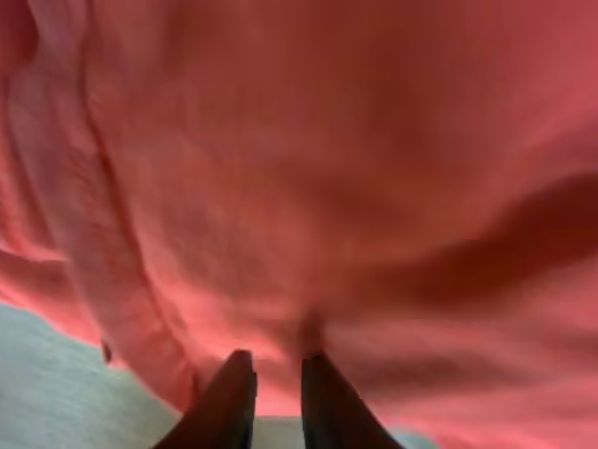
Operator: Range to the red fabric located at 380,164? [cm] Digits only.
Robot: 7
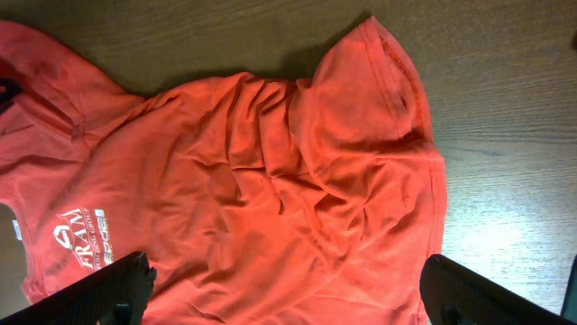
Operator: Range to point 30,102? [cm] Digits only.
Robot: 35
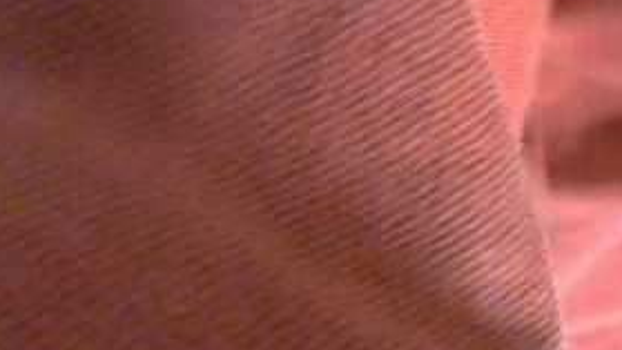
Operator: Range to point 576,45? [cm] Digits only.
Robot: 16
